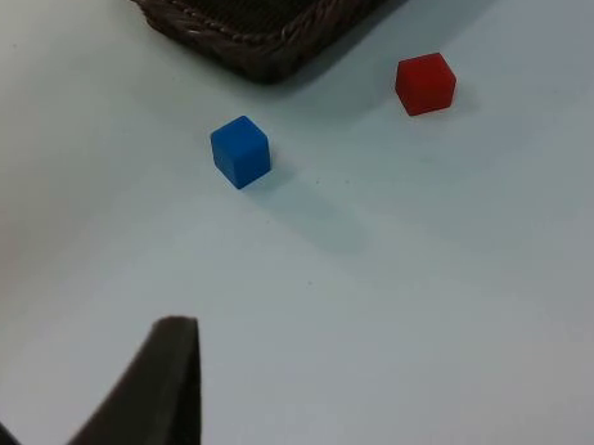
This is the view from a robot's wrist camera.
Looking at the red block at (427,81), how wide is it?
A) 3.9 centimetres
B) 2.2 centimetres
A)
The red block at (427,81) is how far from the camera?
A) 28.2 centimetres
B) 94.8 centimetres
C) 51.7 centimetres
C)
